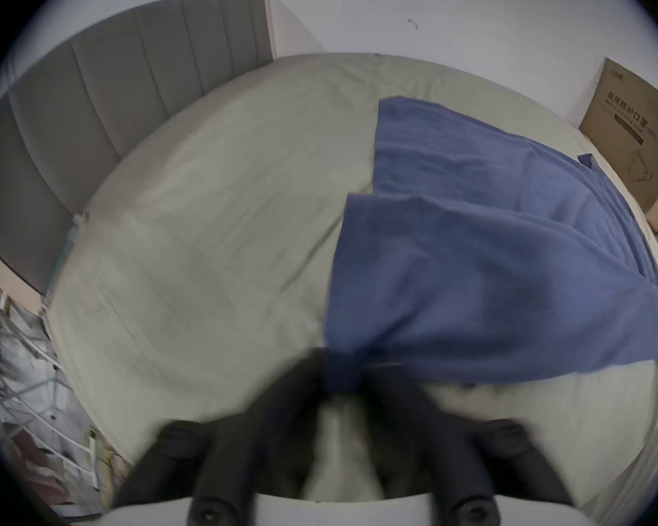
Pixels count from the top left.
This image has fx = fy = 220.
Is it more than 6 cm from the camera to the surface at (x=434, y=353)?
Yes.
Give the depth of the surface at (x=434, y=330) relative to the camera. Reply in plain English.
The surface at (x=434, y=330) appears at a camera distance of 10.9 cm.
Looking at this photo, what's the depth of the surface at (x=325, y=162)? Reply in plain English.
The surface at (x=325, y=162) appears at a camera distance of 18.8 cm.
